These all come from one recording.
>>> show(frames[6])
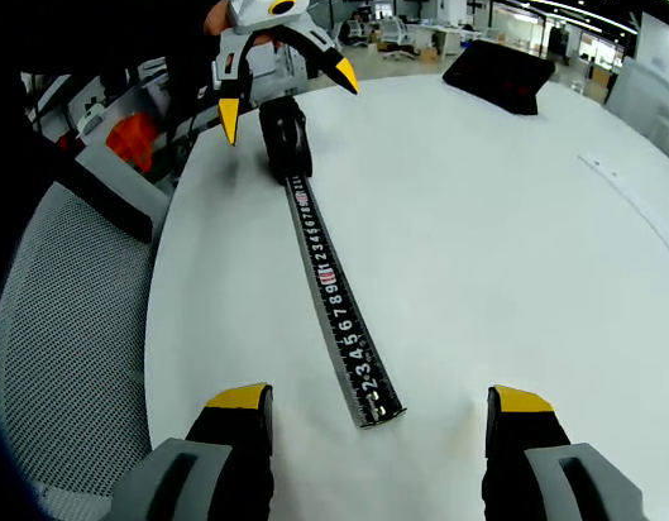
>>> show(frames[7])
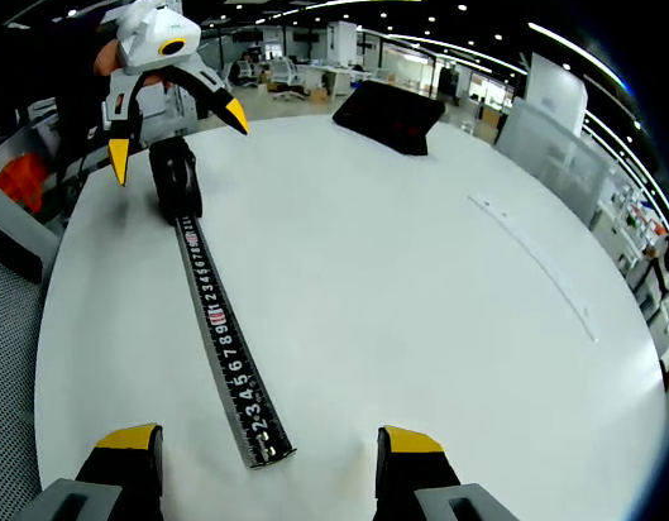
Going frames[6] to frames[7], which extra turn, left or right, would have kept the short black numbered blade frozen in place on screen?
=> left
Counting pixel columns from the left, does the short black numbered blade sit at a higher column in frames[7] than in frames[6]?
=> no
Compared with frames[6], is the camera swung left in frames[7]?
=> no
